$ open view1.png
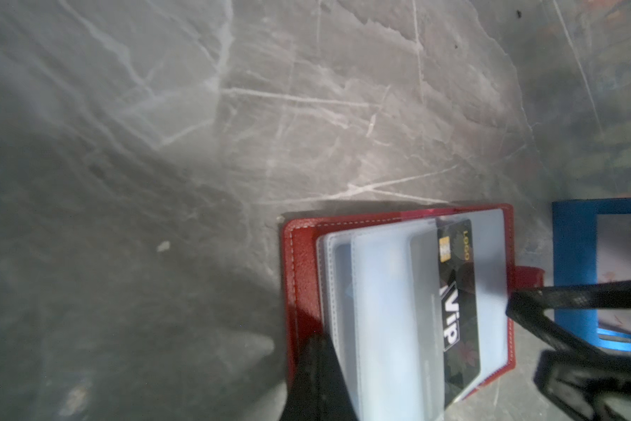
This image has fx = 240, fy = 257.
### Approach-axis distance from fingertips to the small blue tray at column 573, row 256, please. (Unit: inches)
3.5

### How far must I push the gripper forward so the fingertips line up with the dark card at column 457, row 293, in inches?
1.2

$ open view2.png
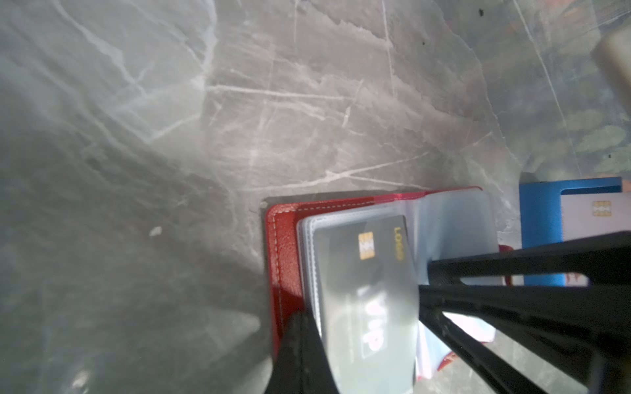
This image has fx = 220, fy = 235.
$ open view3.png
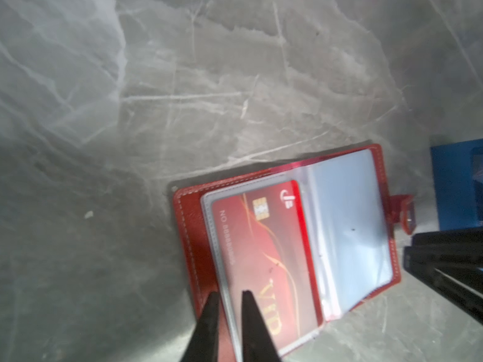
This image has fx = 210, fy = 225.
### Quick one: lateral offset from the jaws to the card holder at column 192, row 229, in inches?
0.8 left

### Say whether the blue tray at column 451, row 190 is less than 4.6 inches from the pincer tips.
No.

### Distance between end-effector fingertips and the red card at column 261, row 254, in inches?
1.2

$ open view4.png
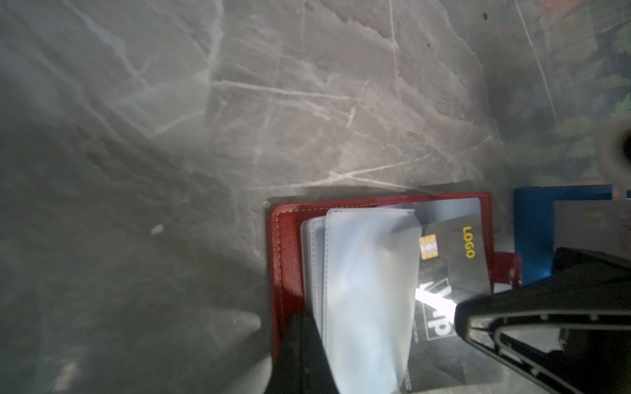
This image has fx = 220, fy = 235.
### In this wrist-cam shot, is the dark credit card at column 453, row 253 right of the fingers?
Yes.

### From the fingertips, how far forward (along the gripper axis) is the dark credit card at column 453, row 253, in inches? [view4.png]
1.5

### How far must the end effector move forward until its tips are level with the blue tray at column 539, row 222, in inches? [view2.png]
3.7

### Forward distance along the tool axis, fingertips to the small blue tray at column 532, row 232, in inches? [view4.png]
3.8

